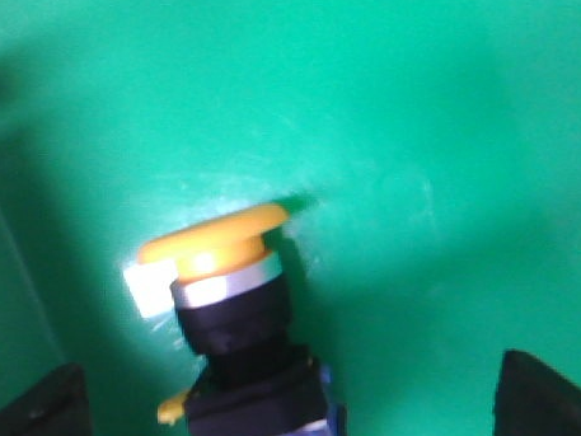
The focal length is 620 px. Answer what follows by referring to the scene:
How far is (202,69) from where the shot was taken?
18.3cm

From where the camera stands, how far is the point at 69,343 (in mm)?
183

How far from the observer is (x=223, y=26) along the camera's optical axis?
0.182m

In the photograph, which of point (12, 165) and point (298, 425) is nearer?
point (298, 425)

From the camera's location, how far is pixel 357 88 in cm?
18.0

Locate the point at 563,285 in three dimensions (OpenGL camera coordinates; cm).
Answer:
(7.8, -1.9, -17.9)

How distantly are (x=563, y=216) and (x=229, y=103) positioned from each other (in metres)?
0.101

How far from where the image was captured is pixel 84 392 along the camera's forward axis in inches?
4.30

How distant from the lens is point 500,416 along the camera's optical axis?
115mm

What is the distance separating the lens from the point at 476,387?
0.591ft

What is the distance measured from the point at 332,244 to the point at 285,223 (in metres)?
0.015

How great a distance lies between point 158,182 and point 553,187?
0.373 feet

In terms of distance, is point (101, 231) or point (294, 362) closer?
point (294, 362)

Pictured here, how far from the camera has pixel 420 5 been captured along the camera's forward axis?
0.586ft

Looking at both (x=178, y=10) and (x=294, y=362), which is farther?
(x=178, y=10)

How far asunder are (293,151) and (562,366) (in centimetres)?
9.8

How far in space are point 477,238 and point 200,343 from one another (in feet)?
0.275

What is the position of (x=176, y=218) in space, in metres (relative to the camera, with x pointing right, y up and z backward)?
(-0.034, 0.000, -0.183)

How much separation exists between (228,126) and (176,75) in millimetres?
21

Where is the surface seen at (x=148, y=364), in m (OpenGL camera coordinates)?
(-0.042, -0.043, -0.185)

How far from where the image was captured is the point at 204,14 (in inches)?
7.17
